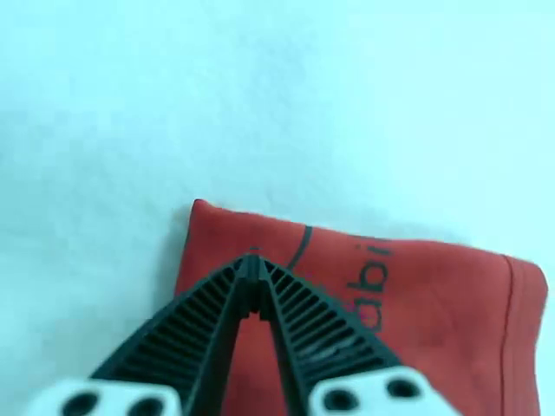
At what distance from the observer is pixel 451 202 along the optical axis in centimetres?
21.3

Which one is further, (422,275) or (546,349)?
(546,349)

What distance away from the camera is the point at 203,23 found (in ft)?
0.607

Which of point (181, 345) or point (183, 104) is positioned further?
point (183, 104)

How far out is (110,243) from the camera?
158 millimetres

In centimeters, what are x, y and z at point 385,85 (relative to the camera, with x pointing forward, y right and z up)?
(21.2, 5.8, 6.6)

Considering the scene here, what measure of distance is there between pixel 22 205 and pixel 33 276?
0.090 feet

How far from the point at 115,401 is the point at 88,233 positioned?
3.98 inches

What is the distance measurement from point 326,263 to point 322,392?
0.094 m

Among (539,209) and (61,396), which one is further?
(539,209)

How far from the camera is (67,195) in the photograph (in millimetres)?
156

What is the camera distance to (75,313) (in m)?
0.151

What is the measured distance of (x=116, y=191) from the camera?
0.531ft

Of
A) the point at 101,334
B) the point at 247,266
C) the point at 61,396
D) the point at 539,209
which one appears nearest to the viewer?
the point at 61,396

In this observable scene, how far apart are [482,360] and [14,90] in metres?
0.226

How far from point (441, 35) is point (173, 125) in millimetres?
167

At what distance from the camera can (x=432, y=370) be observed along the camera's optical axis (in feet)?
0.552

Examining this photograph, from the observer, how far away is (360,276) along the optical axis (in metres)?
0.167

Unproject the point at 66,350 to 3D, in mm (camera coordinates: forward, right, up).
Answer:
(148, -80, -54)

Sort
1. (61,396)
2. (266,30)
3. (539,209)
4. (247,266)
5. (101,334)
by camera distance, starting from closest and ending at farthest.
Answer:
(61,396)
(247,266)
(101,334)
(266,30)
(539,209)

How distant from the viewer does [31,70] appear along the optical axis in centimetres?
16.0

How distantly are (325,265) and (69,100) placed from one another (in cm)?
12.6

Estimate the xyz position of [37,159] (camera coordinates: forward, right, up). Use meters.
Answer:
(0.155, -0.094, 0.019)
